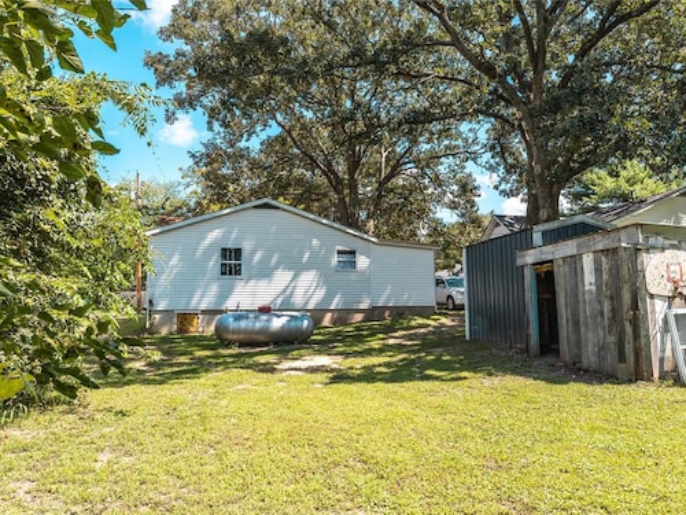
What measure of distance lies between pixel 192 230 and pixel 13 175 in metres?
11.8

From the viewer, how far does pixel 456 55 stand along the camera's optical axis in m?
16.3

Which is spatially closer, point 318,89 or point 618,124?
point 618,124

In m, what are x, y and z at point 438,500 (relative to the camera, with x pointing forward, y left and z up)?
(3.30, -0.63, -1.60)

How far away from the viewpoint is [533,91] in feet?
41.7

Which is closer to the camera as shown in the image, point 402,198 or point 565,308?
point 565,308

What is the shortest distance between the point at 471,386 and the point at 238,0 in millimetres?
17845

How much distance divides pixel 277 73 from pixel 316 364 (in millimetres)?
7411

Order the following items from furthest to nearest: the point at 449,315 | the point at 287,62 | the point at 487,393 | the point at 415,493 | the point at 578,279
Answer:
1. the point at 449,315
2. the point at 287,62
3. the point at 578,279
4. the point at 487,393
5. the point at 415,493

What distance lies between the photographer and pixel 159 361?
397 inches

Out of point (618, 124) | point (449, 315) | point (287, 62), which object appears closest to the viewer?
point (618, 124)

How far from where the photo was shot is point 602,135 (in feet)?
31.9

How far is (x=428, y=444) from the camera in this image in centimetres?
441

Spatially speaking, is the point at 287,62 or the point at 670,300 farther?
the point at 287,62

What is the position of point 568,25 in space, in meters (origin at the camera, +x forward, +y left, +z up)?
(13.35, -6.07, 6.23)

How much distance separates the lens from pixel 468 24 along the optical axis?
42.2 feet

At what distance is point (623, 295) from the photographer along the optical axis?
6.68 meters

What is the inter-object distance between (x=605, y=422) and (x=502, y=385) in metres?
2.01

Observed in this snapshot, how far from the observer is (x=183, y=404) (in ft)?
20.4

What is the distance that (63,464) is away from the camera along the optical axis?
4.17 metres

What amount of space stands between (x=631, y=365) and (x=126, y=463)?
6.02m

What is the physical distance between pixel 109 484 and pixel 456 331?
11201 millimetres

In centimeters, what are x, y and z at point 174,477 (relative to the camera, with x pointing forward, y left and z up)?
(386, 126, -165)
